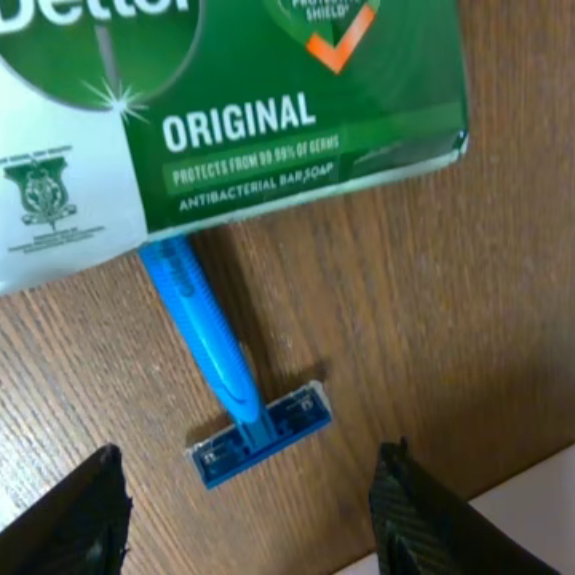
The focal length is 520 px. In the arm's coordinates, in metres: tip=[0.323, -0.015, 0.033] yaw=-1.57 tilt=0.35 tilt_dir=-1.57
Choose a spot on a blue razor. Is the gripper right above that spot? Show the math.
Blue razor: at (272, 425)
Where the gripper would land: (203, 377)
Error right in the picture ≈ 0.019 m
Error up in the picture ≈ -0.022 m
Picture right, in the arm's axes = (cos(yaw), sin(yaw)) = (cos(-1.57), sin(-1.57)) = (0.001, -1.000)
Picture up, in the arm's axes = (-sin(yaw), cos(yaw)) = (1.000, 0.001)
Move = error right × picture right + error up × picture up = 0.019 × (0.001, -1.000) + (-0.022) × (1.000, 0.001) = (-0.022, -0.019) m
New position = tip + move = (0.323, -0.015) + (-0.022, -0.019) = (0.301, -0.034) m
Distance to move = √((-0.022)² + (-0.019)²) = 0.029 m
Lined up (within 0.02 m)? 0.029 ≥ 0.02, so no
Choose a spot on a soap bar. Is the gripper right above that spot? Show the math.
Soap bar: at (122, 122)
Where the gripper would land: (203, 377)
Error right in the picture ≈ -0.016 m
Error up in the picture ≈ 0.062 m
Picture right, in the arm's axes = (cos(yaw), sin(yaw)) = (cos(-1.57), sin(-1.57)) = (0.001, -1.000)
Picture up, in the arm's axes = (-sin(yaw), cos(yaw)) = (1.000, 0.001)
Move = error right × picture right + error up × picture up = -0.016 × (0.001, -1.000) + 0.062 × (1.000, 0.001) = (0.062, 0.016) m
New position = tip + move = (0.323, -0.015) + (0.062, 0.016) = (0.385, 0.001) m
Distance to move = √(0.062² + 0.016²) = 0.064 m
Lined up (within 0.02 m)? 0.064 ≥ 0.02, so no
